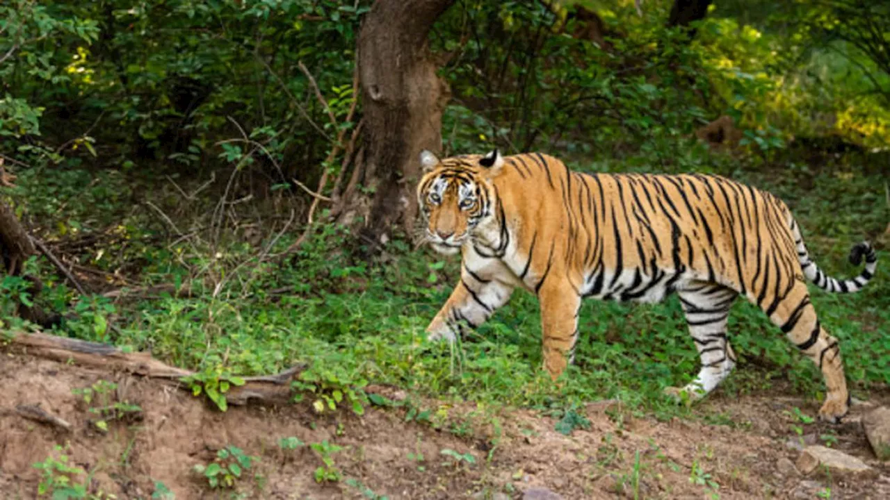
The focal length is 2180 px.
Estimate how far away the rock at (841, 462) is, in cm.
1053.1
